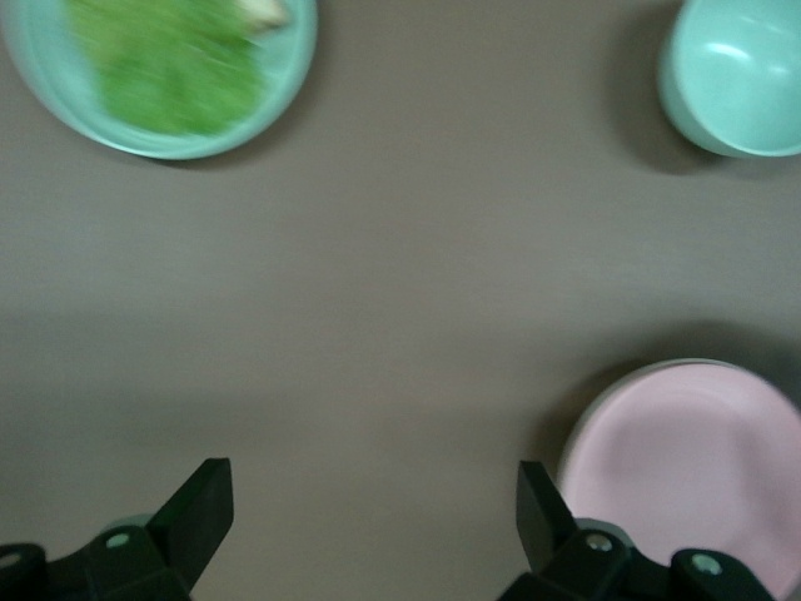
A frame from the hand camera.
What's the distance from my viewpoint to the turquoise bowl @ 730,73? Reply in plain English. The picture puts the turquoise bowl @ 730,73 at a depth of 35.7 centimeters.
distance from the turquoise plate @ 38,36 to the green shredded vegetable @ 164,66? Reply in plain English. A string stretched from the turquoise plate @ 38,36 to the green shredded vegetable @ 164,66 would measure 8.9 centimeters.
